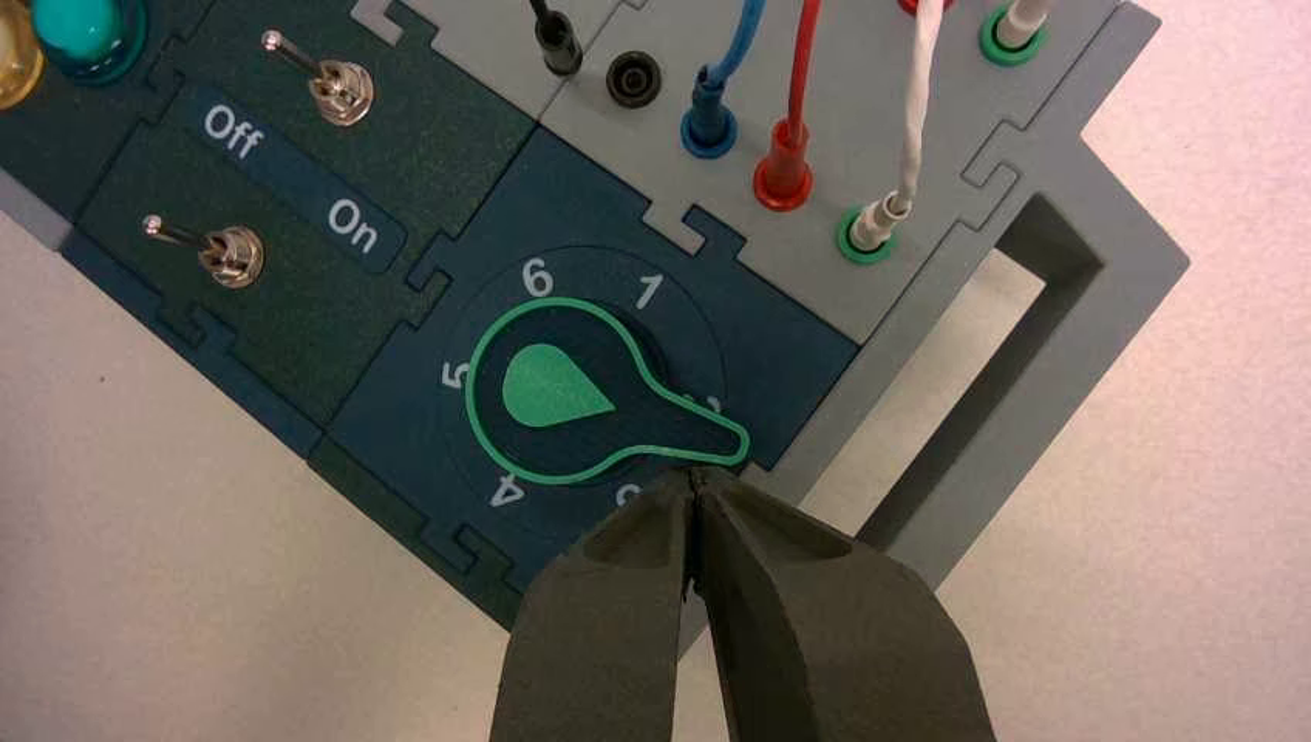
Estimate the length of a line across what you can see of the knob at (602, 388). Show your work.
Physical span ≈ 3.7 cm
Endpoints: (593, 304), (612, 467)
Span in the image = √((612 − 593)² + (467 − 304)²) = 164 px
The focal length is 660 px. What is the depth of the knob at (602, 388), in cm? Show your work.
Distance from the camera = focal length × physical span / span in the image = 660 × 3.7 / 164 = 14.9 cm
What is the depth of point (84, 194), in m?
0.185
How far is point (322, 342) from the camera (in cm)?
17.3
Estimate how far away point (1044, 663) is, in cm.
22.9
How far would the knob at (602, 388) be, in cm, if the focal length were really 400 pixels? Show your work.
Distance from the camera = focal length × physical span / span in the image = 400 × 3.7 / 164 = 9.0 cm
